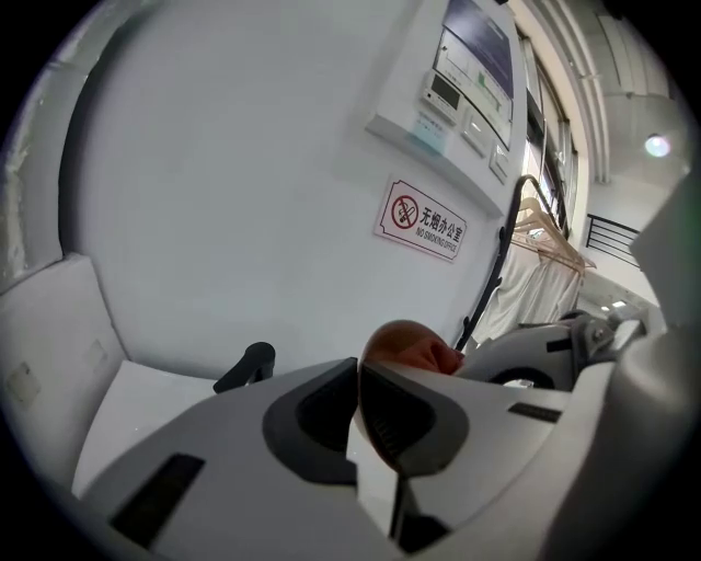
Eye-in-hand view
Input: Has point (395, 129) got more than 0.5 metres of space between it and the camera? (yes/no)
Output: No.
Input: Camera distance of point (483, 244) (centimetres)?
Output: 39 centimetres.
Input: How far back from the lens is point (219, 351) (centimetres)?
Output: 28 centimetres.
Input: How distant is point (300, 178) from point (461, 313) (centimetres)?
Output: 55 centimetres.
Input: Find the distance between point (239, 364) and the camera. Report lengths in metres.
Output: 0.17 metres.
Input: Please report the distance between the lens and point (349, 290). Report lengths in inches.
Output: 13 inches.
